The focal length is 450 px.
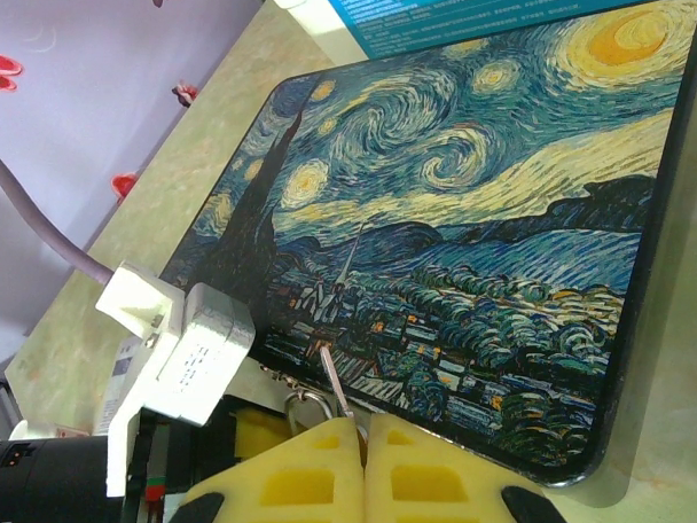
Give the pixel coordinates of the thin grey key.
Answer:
(335, 379)

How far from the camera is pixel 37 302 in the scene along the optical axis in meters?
0.630

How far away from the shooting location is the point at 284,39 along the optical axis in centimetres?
57.4

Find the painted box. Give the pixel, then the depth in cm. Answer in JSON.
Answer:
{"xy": [467, 219], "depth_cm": 16.2}

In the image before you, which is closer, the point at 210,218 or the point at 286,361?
the point at 286,361

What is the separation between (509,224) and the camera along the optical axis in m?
0.151

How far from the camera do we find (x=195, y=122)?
1.985 feet

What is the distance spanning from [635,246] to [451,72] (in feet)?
0.408

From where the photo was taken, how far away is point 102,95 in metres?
0.640

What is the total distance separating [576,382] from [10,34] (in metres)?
0.726

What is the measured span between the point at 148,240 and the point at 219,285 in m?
0.322

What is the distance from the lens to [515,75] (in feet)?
0.605

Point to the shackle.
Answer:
(296, 400)

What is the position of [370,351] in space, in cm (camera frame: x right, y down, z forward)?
(0.8, 3.2, 15.8)

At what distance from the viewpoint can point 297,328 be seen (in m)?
0.184

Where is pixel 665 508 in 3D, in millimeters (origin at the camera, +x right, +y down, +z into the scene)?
(114, 89, 157)

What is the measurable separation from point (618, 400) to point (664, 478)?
83 mm

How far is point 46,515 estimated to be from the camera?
15.5 centimetres

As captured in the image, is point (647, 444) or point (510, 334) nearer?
point (510, 334)

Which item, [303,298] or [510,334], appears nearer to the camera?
[510,334]
